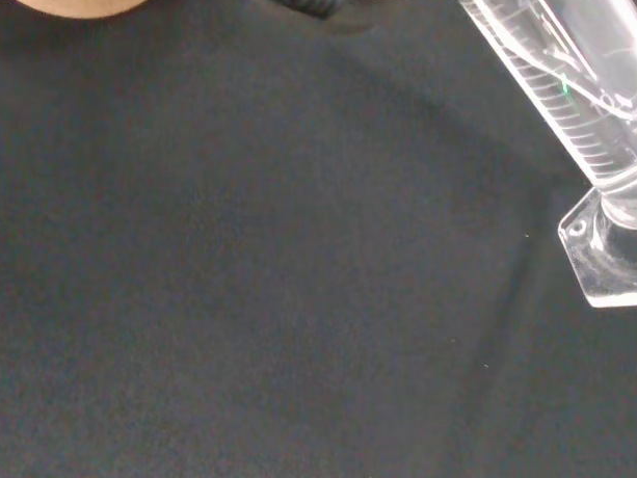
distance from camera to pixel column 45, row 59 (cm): 23.1
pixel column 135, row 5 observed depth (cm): 24.4
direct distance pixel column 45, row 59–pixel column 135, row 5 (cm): 4.0
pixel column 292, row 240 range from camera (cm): 25.5
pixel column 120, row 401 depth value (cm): 22.8
